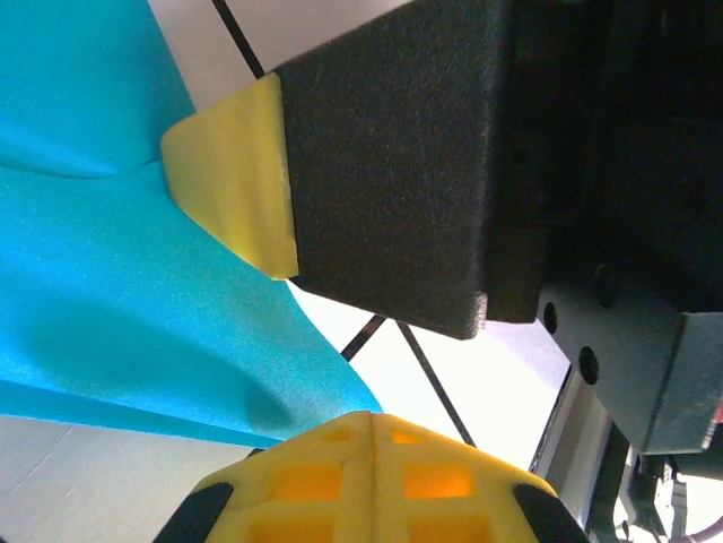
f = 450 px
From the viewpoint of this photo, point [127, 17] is 3.8 inches away.
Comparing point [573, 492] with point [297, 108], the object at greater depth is point [573, 492].
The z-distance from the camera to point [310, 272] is 3.1 inches.
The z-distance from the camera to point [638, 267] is 2.5 inches.
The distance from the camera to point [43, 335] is 3.1 inches.
